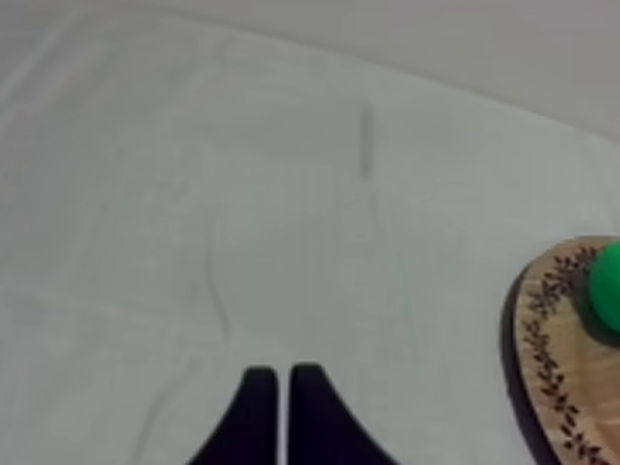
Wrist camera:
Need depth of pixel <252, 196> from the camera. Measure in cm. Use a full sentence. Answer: Pixel <252, 196> sits 44.5 cm from the camera.
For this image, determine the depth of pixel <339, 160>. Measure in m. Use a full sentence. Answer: Relative to the camera, pixel <339, 160> sits at a depth of 0.504 m.
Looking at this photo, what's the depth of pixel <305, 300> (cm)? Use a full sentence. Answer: Along the camera's viewing axis, pixel <305, 300> is 38.7 cm out.
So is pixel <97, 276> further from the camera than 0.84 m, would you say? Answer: nope
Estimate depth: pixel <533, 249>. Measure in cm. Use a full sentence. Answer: In this image, the depth of pixel <533, 249> is roughly 48.2 cm.
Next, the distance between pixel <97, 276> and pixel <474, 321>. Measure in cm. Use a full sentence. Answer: Going straight from pixel <97, 276> to pixel <474, 321> covers 23.1 cm.
